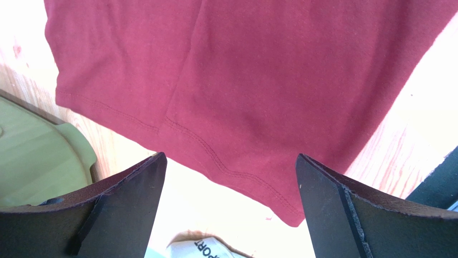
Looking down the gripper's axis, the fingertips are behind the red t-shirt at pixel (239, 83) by 7 centimetres.
